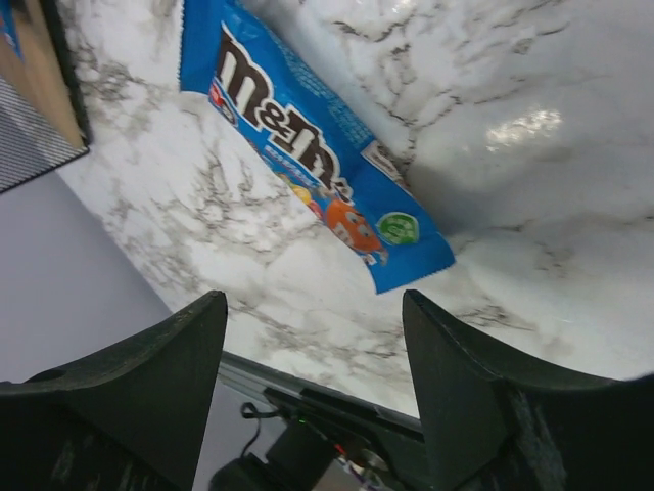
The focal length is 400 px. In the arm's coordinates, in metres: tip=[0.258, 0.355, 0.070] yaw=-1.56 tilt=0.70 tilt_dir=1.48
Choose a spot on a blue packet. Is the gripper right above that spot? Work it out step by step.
Blue packet: pixel (298, 125)
Where the gripper would land: (373, 242)
Offset right in the image ≈ -0.036 m
Offset up in the image ≈ 0.043 m
Image right, in the arm's axes = (cos(yaw), sin(yaw)) = (cos(-1.56), sin(-1.56)) = (0.011, -1.000)
Image up, in the arm's axes = (-sin(yaw), cos(yaw)) = (1.000, 0.011)
Move = offset right × image right + offset up × image up = -0.036 × (0.011, -1.000) + 0.043 × (1.000, 0.011) = (0.043, 0.036) m
New position = tip + move = (0.258, 0.355) + (0.043, 0.036) = (0.301, 0.391) m
Length of the move = √(0.043² + 0.036²) = 0.056 m
Lined up (within 0.02 m)? 0.056 ≥ 0.02, so no
